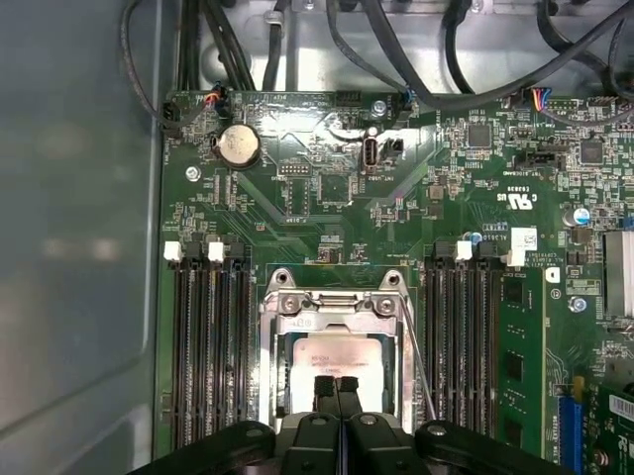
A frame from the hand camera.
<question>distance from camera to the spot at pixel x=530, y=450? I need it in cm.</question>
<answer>16.5 cm</answer>
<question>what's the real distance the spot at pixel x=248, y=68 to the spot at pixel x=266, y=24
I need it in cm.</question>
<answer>2.8 cm</answer>
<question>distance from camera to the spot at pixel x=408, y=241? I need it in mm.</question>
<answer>198 mm</answer>
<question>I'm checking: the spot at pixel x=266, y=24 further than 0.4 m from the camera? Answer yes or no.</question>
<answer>No</answer>
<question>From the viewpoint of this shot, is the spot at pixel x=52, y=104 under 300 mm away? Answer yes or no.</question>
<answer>Yes</answer>
